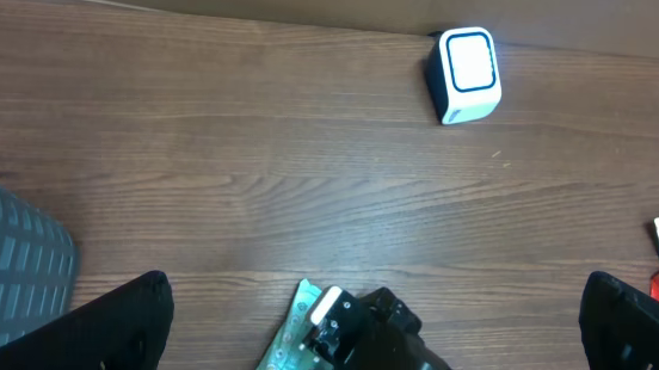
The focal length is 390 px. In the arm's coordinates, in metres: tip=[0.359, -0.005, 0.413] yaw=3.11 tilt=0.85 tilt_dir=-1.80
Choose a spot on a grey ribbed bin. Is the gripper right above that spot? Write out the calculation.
Grey ribbed bin: at (22, 263)
Going straight down, the gripper lands at: (294, 303)
Error right in the image ≈ -0.236 m
Error up in the image ≈ 0.029 m
Image right, in the arm's axes = (cos(yaw), sin(yaw)) = (cos(3.11), sin(3.11)) = (-1.000, 0.032)
Image up, in the arm's axes = (-sin(yaw), cos(yaw)) = (-0.032, -1.000)
Move = error right × image right + error up × image up = -0.236 × (-1.000, 0.032) + 0.029 × (-0.032, -1.000) = (0.235, -0.037) m
Goal = tip + move = (0.359, -0.005) + (0.235, -0.037) = (0.594, -0.042) m
Length of the move = √(0.235² + (-0.037)²) = 0.238 m
Lined up (within 0.02 m)? 0.238 ≥ 0.02, so no
